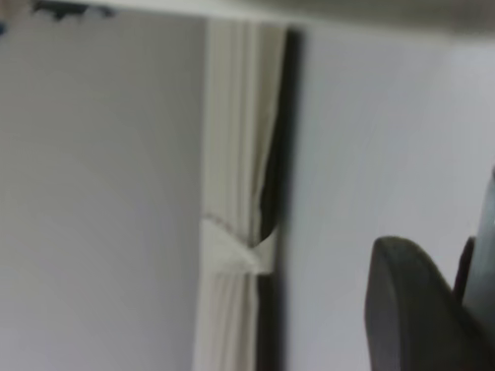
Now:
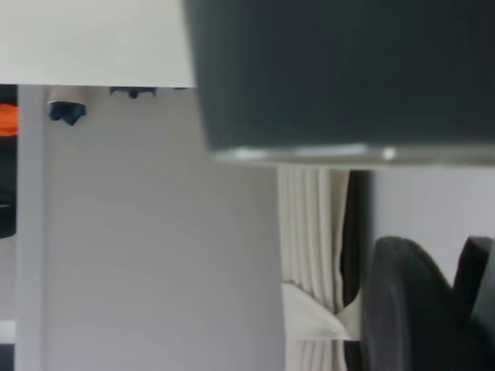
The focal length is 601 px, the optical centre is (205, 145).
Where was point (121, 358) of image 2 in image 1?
[34, 286]
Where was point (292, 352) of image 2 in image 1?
[207, 284]
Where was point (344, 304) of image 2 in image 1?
[261, 239]
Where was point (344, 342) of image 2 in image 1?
[257, 276]
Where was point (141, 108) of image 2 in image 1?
[67, 32]
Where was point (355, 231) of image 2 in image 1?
[277, 170]
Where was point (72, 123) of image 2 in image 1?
out of view
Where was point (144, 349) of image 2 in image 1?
[58, 278]
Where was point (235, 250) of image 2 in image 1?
[157, 184]
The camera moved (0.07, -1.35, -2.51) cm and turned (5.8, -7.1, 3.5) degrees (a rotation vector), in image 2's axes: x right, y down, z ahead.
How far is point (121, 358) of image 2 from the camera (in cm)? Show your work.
In image 1: (34, 286)
Lens distortion: small
With the camera's turn undone = (34, 286) rotated by (-5.8, 7.1, -3.5) degrees = (119, 355)
Shift in y = 355 - 358 = -3 px, too small to triangulate
Estimated depth ≈ 143.9 cm
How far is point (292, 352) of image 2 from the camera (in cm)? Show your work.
In image 1: (207, 284)
Lens distortion: small
With the camera's turn undone = (207, 284) rotated by (-5.8, 7.1, -3.5) degrees = (294, 349)
Shift in y = 349 - 352 = -3 px, too small to triangulate
Estimated depth ≈ 135.6 cm
